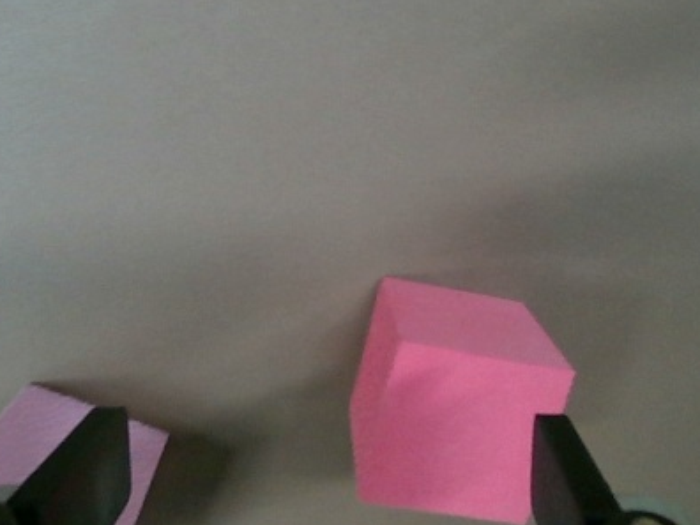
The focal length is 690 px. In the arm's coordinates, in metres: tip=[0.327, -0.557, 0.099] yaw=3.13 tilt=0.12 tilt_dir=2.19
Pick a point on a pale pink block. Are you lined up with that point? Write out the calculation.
Pale pink block: pixel (41, 418)
Going straight down, the gripper lands at: (329, 296)
Gap right in the picture ≈ -0.109 m
Gap up in the picture ≈ -0.037 m
Picture right, in the arm's axes = (cos(yaw), sin(yaw)) = (cos(3.13), sin(3.13)) = (-1.000, 0.012)
Picture up, in the arm's axes = (-sin(yaw), cos(yaw)) = (-0.012, -1.000)
Move = gap right * picture right + gap up * picture up = -0.109 * (-1.000, 0.012) + (-0.037) * (-0.012, -1.000) = (0.109, 0.036) m
Goal = tip + move = (0.327, -0.557) + (0.109, 0.036) = (0.436, -0.521) m
Distance to move = sqrt(0.109^2 + 0.036^2) = 0.115 m
Lined up (within 0.02 m)? 0.115 >= 0.02, so no
